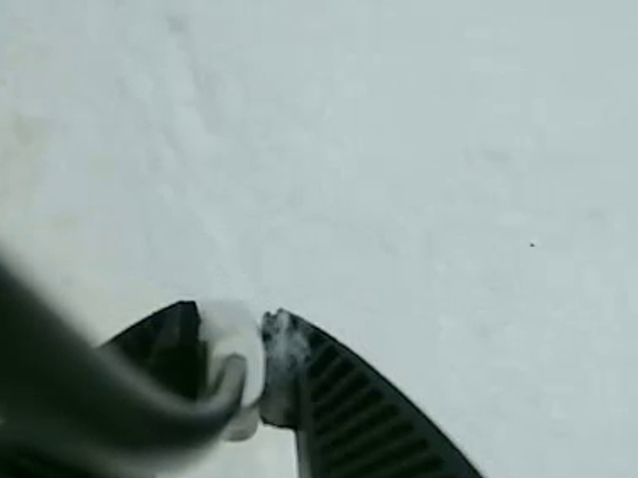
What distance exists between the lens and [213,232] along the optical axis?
21.2cm

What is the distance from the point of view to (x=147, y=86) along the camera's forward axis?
8.50 inches

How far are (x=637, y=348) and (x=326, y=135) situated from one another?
108 millimetres

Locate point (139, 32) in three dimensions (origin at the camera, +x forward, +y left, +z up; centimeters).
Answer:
(21.9, 5.2, 6.0)

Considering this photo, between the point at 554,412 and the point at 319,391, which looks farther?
the point at 554,412

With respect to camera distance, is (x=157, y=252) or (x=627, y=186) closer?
(x=157, y=252)

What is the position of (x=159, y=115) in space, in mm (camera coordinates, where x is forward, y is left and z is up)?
(215, 45, 35)

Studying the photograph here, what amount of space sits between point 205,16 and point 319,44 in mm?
35

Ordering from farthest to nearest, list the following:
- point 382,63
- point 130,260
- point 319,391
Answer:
point 382,63 → point 130,260 → point 319,391

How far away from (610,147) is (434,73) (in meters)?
0.059

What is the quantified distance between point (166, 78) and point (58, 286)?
0.067 metres

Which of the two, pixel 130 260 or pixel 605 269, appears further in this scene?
pixel 605 269

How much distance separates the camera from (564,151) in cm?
24.2

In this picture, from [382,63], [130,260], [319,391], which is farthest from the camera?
[382,63]

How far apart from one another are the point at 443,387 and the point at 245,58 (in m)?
0.110

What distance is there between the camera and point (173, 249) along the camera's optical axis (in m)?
0.208

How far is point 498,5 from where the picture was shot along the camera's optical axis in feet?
0.813

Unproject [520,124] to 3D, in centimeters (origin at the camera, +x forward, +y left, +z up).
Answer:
(24.1, -6.1, 3.5)

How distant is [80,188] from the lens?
0.674ft

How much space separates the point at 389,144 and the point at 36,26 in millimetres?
108

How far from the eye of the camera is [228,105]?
0.723ft

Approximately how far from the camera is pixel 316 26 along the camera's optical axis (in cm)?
23.2

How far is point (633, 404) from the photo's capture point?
23.0 centimetres
